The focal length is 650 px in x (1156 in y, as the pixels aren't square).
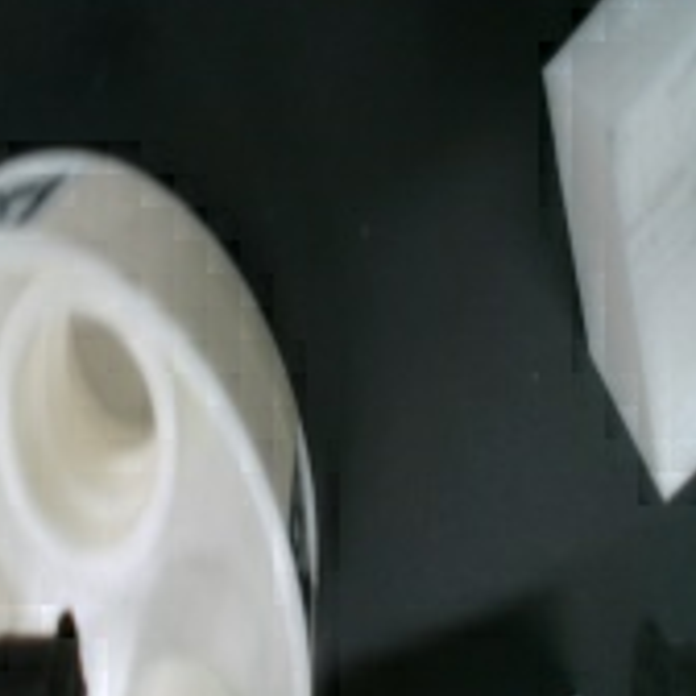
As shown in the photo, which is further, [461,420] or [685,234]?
[461,420]

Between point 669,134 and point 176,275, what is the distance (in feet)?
0.267

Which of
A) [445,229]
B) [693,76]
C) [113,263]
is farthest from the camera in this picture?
[445,229]

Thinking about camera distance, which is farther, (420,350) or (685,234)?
(420,350)

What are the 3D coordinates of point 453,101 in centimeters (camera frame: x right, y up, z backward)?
(2.0, 2.7, -12.8)

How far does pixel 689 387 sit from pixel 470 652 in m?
0.068

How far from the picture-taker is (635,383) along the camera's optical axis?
4.22 inches

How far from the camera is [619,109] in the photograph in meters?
0.095

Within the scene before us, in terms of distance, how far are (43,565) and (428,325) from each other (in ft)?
0.290

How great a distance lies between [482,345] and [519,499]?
2.2 cm

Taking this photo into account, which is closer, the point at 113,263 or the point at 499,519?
the point at 113,263

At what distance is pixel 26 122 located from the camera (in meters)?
0.130

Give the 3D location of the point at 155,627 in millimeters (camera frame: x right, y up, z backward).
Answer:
(-43, -35, -143)

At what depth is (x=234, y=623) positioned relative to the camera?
141 mm

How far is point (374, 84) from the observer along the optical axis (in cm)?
12.7

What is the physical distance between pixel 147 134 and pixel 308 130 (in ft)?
0.107

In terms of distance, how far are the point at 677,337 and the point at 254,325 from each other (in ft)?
0.247

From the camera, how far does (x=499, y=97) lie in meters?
0.128

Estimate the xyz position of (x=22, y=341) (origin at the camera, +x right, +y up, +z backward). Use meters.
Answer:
(-0.063, 0.001, -0.125)

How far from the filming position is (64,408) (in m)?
0.134

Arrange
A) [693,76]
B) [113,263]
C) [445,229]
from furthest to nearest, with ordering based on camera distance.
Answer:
[445,229], [113,263], [693,76]

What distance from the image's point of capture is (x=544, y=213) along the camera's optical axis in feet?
0.434

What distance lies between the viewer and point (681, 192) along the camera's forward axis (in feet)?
0.313
